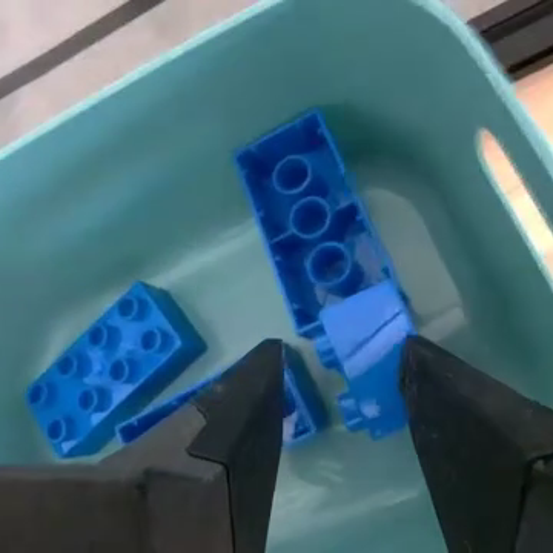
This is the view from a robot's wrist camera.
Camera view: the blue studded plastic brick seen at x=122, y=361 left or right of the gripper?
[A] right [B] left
B

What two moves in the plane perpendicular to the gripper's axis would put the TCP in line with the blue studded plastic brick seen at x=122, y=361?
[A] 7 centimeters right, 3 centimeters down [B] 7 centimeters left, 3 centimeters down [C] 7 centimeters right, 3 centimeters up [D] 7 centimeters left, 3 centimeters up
B

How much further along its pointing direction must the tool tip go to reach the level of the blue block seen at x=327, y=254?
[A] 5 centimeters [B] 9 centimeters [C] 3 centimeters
C

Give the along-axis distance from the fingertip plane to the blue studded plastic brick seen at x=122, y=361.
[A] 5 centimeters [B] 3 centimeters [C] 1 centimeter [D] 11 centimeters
A

